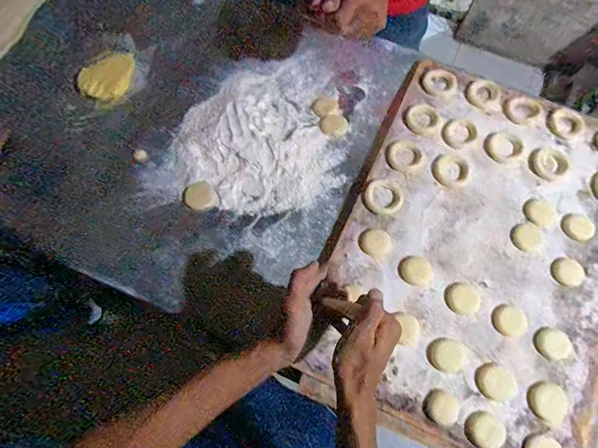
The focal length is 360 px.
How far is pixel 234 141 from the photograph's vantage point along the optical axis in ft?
2.145

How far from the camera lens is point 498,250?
56.9 cm

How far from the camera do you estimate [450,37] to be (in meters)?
1.980

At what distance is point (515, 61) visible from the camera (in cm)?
185.4

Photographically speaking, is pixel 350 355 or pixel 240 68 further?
pixel 240 68

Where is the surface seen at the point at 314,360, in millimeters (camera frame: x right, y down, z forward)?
(23, 197, 526)

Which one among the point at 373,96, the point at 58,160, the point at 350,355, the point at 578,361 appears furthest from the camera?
the point at 373,96

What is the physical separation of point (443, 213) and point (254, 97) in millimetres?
406

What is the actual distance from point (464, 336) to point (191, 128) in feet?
1.892

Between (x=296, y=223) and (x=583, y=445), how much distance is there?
521 mm

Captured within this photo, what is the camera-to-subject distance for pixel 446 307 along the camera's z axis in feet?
1.797

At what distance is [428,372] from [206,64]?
661 mm

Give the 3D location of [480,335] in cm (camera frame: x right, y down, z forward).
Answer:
(27.4, 16.6, 52.9)

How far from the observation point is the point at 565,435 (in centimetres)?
47.8

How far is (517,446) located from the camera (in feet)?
1.558

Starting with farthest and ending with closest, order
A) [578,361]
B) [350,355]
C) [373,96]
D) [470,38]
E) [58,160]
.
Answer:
[470,38], [373,96], [58,160], [578,361], [350,355]

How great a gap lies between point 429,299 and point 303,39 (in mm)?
562

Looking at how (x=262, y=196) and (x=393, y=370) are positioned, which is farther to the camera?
(x=262, y=196)

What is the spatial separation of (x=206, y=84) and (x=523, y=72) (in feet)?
6.036

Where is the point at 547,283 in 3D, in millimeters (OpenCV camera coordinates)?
(393, 94, 550)

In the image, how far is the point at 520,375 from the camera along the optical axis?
1.660 feet

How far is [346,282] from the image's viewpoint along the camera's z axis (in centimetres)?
56.3

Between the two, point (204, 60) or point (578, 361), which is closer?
point (578, 361)
